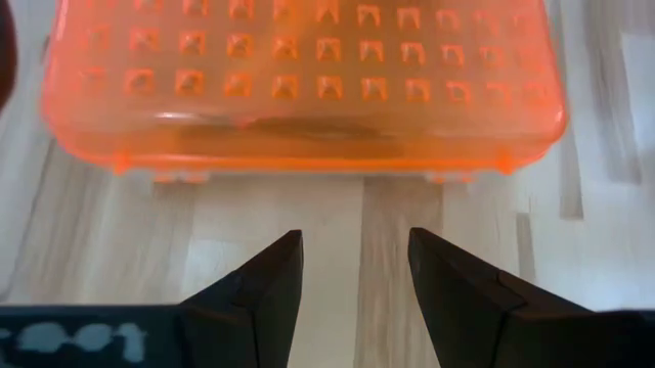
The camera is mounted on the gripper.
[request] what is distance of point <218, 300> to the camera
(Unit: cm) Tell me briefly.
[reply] Roughly 6.2 cm from the viewpoint.
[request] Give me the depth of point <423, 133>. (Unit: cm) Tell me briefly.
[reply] Roughly 12.7 cm.
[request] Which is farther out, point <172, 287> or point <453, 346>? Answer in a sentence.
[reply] That would be point <172, 287>.
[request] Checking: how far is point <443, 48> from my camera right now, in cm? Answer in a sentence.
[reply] It's about 13.4 cm away.
